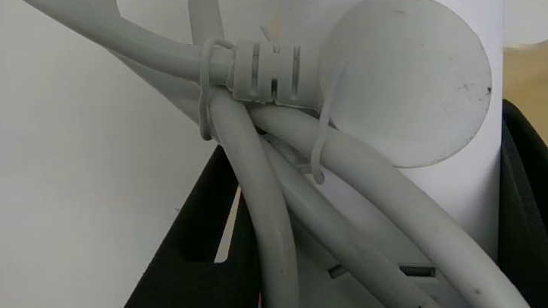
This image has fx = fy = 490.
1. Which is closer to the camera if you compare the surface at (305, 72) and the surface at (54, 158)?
The surface at (305, 72)
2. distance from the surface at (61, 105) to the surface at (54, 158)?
3.4 cm
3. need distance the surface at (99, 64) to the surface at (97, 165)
6.5 cm
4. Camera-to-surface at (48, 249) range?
31.0 cm
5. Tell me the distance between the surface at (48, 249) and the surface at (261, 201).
25.7 cm
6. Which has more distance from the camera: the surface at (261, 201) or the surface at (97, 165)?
The surface at (97, 165)
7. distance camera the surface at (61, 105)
32.5 cm
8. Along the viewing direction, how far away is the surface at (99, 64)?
32.5 cm
